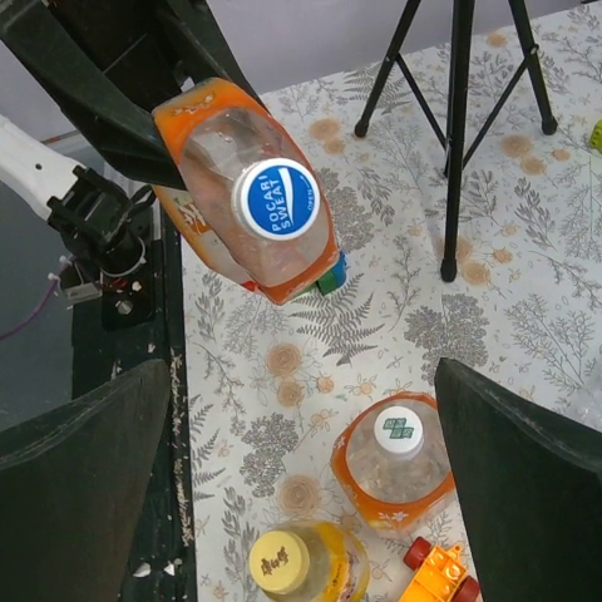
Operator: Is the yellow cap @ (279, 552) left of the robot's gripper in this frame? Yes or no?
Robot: Yes.
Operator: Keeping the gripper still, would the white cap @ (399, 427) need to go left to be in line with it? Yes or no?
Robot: Yes.
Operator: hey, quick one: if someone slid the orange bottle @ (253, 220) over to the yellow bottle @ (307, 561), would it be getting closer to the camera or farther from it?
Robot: Farther.
